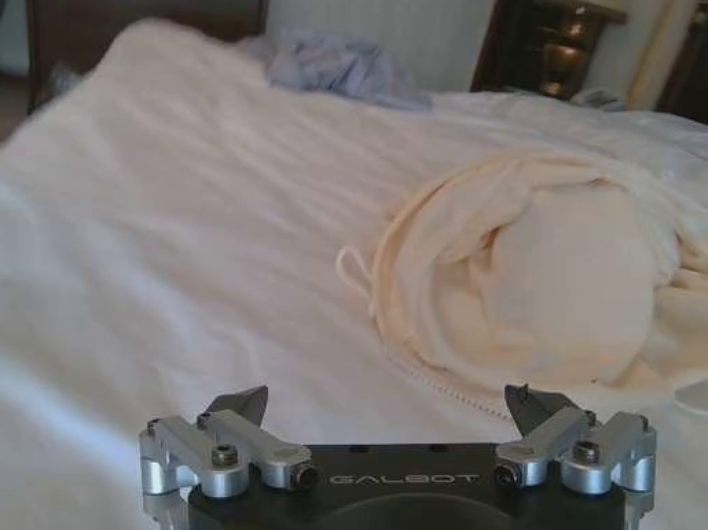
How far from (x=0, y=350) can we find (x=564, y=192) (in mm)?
343

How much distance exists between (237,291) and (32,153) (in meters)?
0.26

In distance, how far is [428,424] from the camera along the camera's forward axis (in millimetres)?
281

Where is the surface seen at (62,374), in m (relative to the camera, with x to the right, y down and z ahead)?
(-0.134, 0.050, 0.248)

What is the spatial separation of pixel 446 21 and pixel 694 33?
1.85 meters

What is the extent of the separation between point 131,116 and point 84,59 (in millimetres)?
2622

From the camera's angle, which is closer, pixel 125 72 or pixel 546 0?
pixel 125 72

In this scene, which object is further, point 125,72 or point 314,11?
point 314,11

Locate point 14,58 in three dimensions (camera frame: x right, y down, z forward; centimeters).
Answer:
(-194.5, -118.6, 311.9)

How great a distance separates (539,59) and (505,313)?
3853 millimetres

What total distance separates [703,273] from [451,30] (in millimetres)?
3729

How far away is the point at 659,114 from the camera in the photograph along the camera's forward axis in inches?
78.97

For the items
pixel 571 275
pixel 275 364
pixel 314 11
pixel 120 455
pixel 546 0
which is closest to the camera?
pixel 120 455

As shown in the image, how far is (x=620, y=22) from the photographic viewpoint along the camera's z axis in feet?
8.40

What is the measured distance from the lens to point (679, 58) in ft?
7.31

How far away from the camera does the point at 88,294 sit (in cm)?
30.0

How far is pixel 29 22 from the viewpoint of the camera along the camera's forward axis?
2689 millimetres

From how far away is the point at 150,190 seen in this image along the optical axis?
44.4 centimetres

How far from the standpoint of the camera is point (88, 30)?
2763 mm

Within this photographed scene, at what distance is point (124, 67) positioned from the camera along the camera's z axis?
0.92 meters

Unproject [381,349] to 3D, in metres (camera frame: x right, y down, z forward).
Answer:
(0.017, 0.052, 0.331)

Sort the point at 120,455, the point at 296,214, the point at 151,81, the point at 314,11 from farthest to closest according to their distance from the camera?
the point at 314,11, the point at 151,81, the point at 296,214, the point at 120,455

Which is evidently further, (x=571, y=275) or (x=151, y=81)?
(x=151, y=81)
